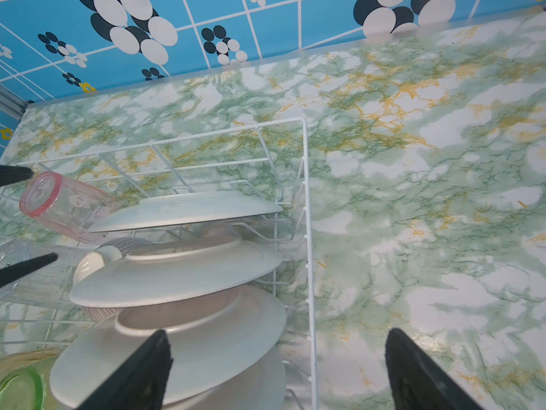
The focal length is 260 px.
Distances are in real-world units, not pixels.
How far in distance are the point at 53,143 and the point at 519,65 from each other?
2.899 ft

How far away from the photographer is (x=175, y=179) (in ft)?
1.475

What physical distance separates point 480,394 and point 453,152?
0.252 metres

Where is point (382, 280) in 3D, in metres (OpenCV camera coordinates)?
(0.129, 0.083, 0.303)

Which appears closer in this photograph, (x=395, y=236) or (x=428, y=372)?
(x=428, y=372)

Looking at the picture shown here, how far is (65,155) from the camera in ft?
1.831

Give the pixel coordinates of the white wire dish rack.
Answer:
(307, 210)

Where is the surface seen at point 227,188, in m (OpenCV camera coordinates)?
(-0.071, -0.026, 0.414)

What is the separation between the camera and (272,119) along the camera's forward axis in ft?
1.431

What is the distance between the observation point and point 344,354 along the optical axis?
0.290 meters

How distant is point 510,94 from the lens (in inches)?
13.36

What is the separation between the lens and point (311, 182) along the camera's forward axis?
0.373 meters

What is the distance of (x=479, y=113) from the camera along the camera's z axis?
342 mm

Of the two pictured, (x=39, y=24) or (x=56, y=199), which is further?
(x=39, y=24)

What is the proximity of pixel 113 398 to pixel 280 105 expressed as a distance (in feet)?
1.419

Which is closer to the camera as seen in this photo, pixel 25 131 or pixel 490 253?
pixel 490 253

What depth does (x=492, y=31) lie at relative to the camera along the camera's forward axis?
0.381 metres

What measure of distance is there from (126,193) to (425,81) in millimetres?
530
